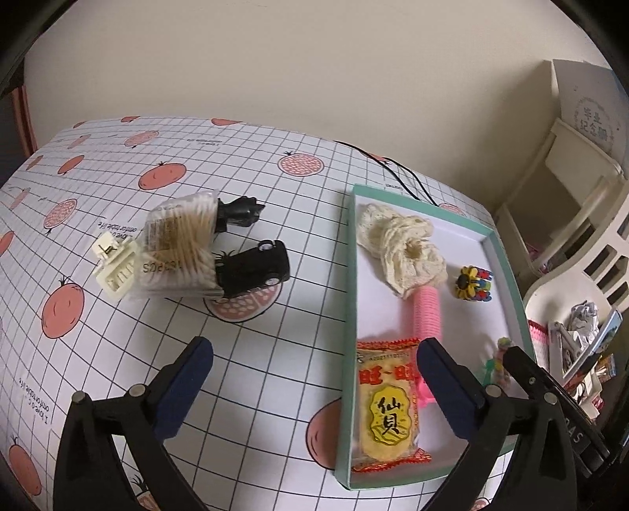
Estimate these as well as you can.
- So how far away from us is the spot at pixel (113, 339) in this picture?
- 0.146 metres, roughly.
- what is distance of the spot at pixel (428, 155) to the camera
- 0.435 metres, roughly.
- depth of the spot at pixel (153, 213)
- Somewhere near 0.167 metres.
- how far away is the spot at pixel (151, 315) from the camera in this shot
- Depth: 0.168 metres.
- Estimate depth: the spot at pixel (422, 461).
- Somewhere near 0.116 metres.
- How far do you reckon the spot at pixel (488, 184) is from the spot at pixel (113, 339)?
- The distance is about 0.699 metres.
